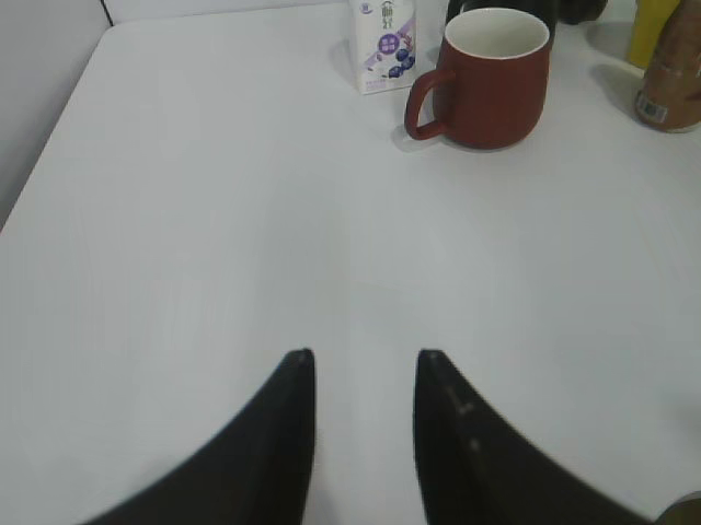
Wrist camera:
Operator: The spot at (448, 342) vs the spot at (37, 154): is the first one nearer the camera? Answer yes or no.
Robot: yes
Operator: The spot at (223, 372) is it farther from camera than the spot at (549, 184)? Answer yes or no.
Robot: no
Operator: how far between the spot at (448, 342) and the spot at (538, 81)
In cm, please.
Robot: 21 cm
